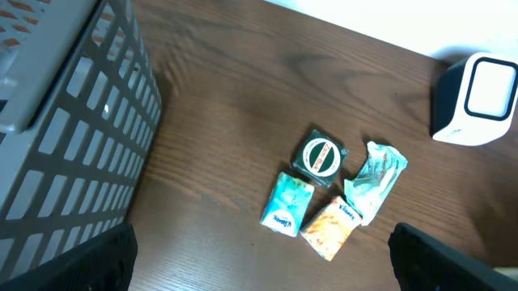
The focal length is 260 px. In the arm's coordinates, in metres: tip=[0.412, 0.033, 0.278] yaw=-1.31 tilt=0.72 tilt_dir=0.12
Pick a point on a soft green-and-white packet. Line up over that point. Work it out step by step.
Soft green-and-white packet: pixel (366, 190)
Where the gripper would land: (234, 221)
Error right in the image: about 0.178 m
Error up in the image: about 0.044 m
Image right, in the arm's axes = (cos(yaw), sin(yaw)) = (cos(-1.31), sin(-1.31)) = (0.258, -0.966)
Image up, in the arm's axes = (-sin(yaw), cos(yaw)) = (0.966, 0.258)
Move = error right * image right + error up * image up = 0.178 * (0.258, -0.966) + 0.044 * (0.966, 0.258) = (0.088, -0.161) m
New position = tip + move = (0.412, 0.033) + (0.088, -0.161) = (0.500, -0.128) m
Length of the move = sqrt(0.088^2 + (-0.161)^2) = 0.183 m
Lined up already (within 0.02 m)? 0.183 >= 0.02, so no
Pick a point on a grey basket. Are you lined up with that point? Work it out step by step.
Grey basket: pixel (82, 99)
Where the gripper would land: (234, 221)
Error right in the image: about -0.104 m
Error up in the image: about 0.075 m
Image right, in the arm's axes = (cos(yaw), sin(yaw)) = (cos(-1.31), sin(-1.31)) = (0.258, -0.966)
Image up, in the arm's axes = (-sin(yaw), cos(yaw)) = (0.966, 0.258)
Move = error right * image right + error up * image up = -0.104 * (0.258, -0.966) + 0.075 * (0.966, 0.258) = (0.046, 0.120) m
New position = tip + move = (0.412, 0.033) + (0.046, 0.120) = (0.458, 0.153) m
Length of the move = sqrt(0.046^2 + 0.120^2) = 0.129 m
Lined up (within 0.02 m)? 0.129 >= 0.02, so no
